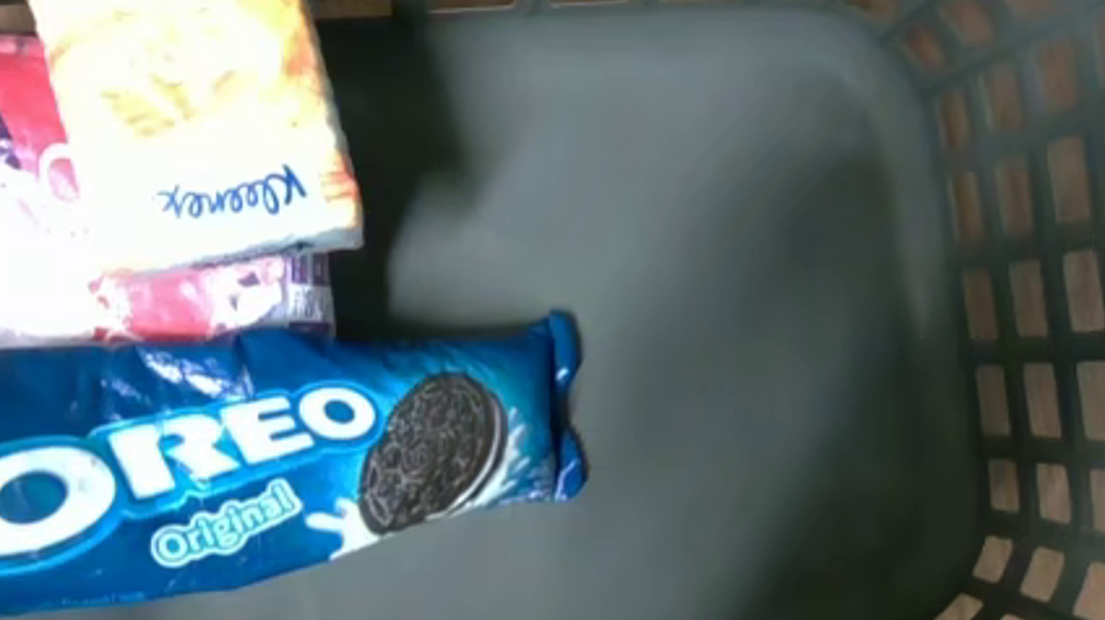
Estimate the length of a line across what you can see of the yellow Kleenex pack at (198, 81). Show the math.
Physical size: about 5.2 cm
Opposite edges: (61, 119), (318, 48)
Size in pixels = sqrt((318 - 61)^2 + (119 - 48)^2) = 267 px
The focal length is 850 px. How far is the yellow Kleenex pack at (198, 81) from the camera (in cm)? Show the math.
Distance = focal length * physical size / size in pixels = 850 * 5.2 / 267 = 16.6 cm
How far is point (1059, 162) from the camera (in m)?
0.269
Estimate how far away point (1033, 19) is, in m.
0.264
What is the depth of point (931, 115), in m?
0.314
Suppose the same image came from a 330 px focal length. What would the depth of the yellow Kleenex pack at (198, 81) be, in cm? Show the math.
Distance = focal length * physical size / size in pixels = 330 * 5.2 / 267 = 6.4 cm
